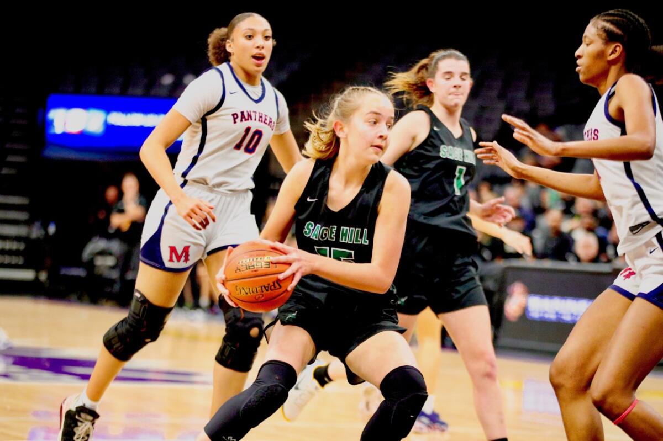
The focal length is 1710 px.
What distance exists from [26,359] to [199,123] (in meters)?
6.32

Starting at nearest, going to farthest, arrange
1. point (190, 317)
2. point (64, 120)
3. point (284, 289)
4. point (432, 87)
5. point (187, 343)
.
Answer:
point (284, 289), point (432, 87), point (187, 343), point (190, 317), point (64, 120)

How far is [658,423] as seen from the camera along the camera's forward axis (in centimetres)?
645

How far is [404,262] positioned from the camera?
29.6 ft

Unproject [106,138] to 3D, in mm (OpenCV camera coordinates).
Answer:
(-3709, -1360, 28219)

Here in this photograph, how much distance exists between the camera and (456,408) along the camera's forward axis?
39.9ft

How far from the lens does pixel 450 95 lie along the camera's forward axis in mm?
9187

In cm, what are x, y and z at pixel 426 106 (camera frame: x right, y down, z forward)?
(53, -63, 945)

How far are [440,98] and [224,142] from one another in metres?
1.59

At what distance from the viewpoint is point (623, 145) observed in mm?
6160

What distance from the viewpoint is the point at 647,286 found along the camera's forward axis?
21.1 feet

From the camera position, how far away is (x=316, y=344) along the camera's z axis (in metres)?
6.75

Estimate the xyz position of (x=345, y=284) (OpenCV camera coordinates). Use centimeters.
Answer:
(5, 24, 641)

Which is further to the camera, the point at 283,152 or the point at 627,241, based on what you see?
the point at 283,152

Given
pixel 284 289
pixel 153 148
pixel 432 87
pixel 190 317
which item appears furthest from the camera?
pixel 190 317

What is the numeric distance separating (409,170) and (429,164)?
0.13 meters

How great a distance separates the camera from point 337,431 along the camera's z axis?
32.1 ft

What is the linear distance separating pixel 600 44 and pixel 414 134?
2385mm

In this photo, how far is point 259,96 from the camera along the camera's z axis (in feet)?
27.7

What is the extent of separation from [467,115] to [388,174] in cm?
2034

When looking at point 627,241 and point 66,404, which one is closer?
point 627,241

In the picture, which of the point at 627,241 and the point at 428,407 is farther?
the point at 428,407

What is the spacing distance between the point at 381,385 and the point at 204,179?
2.16 meters
